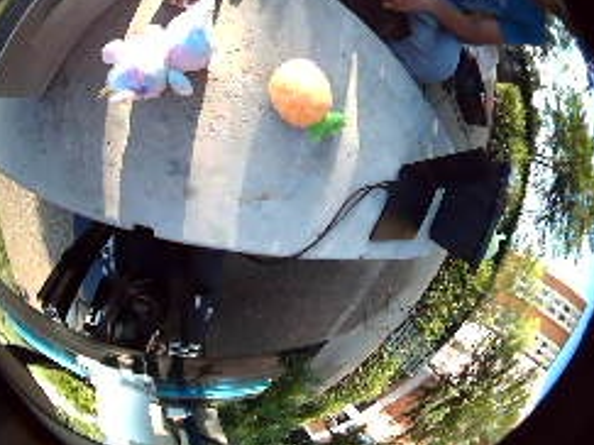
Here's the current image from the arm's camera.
The camera is separated from the point at (341, 277) by 1.576 m.
Comparing the point at (343, 326) and the point at (165, 47), the smaller distance from the camera belongs to the point at (165, 47).
Of the point at (343, 211) and the point at (341, 160), the more distant from the viewpoint is the point at (343, 211).
